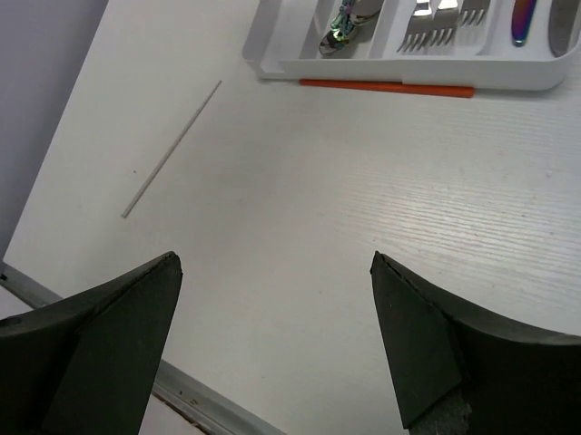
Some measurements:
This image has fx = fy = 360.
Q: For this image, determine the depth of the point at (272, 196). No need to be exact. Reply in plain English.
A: It's about 40 cm away.
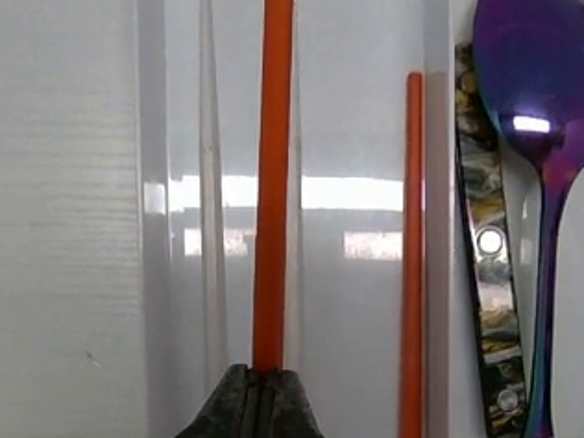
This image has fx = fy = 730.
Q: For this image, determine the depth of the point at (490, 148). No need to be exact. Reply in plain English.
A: It's about 21 cm away.
